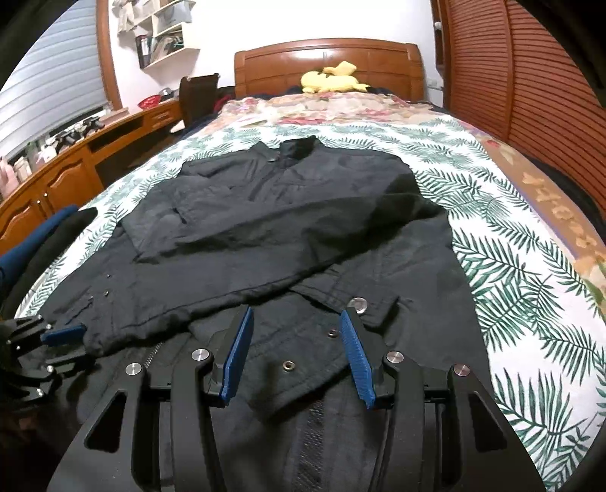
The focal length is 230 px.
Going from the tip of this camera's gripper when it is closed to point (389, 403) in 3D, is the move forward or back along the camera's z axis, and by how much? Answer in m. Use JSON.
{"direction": "back", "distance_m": 0.067}

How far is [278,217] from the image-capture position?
21.6 cm

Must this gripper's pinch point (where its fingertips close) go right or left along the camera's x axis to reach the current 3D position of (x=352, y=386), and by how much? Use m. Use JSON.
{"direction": "right", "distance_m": 0.035}

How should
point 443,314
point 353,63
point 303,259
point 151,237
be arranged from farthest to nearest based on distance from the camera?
point 353,63 → point 151,237 → point 303,259 → point 443,314

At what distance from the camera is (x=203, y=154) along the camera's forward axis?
61.9 cm

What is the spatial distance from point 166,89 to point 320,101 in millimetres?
1574

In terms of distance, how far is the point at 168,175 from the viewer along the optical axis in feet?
1.737

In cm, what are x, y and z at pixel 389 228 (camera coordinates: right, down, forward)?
(10.1, -2.5, 23.7)

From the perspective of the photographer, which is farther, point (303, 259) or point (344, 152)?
point (344, 152)

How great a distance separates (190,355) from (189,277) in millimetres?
142

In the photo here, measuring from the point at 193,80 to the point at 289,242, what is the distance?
139.6cm

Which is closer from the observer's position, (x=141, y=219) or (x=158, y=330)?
(x=158, y=330)

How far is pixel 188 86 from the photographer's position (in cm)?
97.7

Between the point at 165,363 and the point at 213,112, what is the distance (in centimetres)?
166.9

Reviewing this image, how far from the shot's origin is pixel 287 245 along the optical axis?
20.8cm

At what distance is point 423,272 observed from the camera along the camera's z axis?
0.627ft

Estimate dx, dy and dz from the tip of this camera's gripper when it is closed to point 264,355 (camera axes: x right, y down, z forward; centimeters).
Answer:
(-2.2, 3.3, 1.6)

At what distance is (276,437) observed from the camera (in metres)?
0.105

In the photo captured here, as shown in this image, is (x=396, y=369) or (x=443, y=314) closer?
(x=396, y=369)

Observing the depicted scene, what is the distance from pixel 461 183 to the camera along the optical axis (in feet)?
1.111

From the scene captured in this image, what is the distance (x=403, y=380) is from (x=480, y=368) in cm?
11.3

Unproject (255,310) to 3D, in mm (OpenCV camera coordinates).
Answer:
(-33, 47, 183)

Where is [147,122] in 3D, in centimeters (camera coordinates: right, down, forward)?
(-105.2, -91.6, 121.8)

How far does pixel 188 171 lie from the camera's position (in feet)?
1.526

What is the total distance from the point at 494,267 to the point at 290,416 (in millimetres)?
262

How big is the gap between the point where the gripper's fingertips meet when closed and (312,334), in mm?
39

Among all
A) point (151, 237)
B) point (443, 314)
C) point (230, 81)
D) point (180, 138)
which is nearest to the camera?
point (443, 314)
